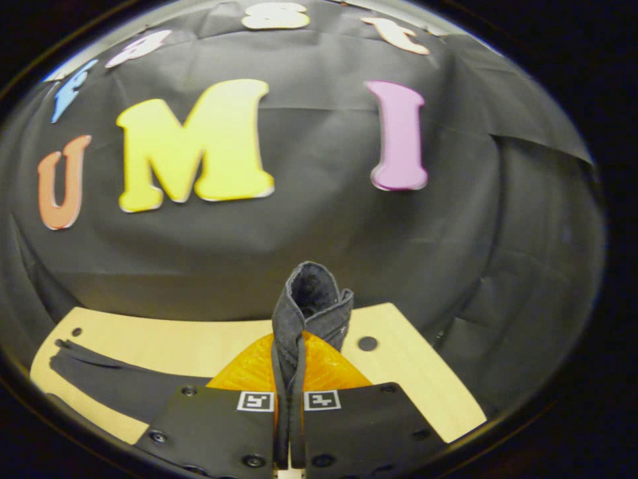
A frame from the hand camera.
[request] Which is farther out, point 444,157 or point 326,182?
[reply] point 444,157
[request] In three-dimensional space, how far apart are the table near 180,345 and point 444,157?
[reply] 875 millimeters
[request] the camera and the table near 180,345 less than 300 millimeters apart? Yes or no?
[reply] no
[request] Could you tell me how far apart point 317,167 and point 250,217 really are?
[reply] 169 millimeters
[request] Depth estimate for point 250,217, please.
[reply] 390 millimeters
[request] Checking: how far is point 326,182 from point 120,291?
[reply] 614 millimeters
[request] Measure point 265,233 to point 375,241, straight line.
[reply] 256 millimeters
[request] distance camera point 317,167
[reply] 392 millimeters
